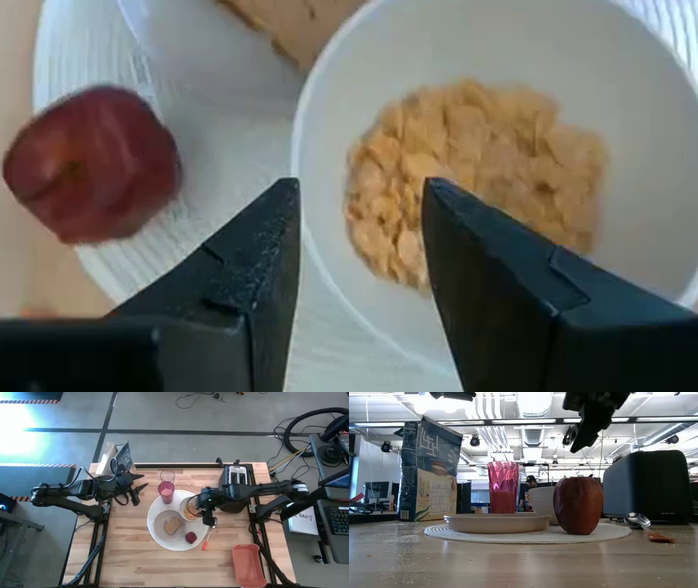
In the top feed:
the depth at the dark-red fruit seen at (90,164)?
20.2 cm
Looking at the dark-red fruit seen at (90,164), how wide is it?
5.8 cm
